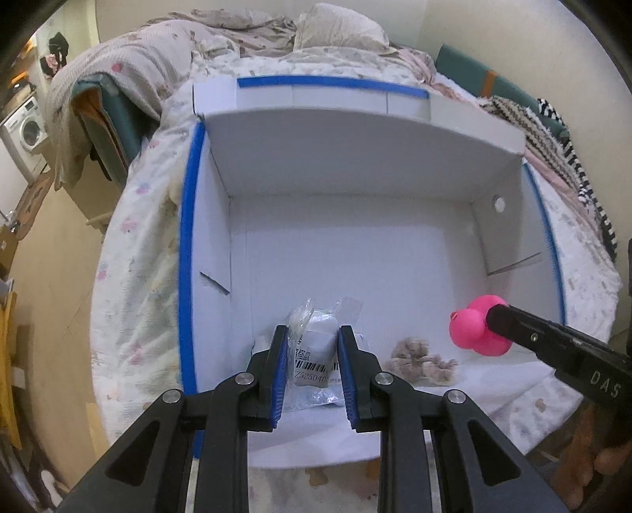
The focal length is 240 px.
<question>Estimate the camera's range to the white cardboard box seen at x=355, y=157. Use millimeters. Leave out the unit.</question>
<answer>206</answer>
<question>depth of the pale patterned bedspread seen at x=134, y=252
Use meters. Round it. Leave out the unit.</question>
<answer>0.24</answer>
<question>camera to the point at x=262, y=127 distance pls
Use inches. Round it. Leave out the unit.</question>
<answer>6</answer>
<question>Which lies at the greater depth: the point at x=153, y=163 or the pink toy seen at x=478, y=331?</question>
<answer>point at x=153, y=163</answer>
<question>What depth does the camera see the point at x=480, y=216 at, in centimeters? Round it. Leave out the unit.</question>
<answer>28</answer>
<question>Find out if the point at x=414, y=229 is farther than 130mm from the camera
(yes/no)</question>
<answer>Yes</answer>
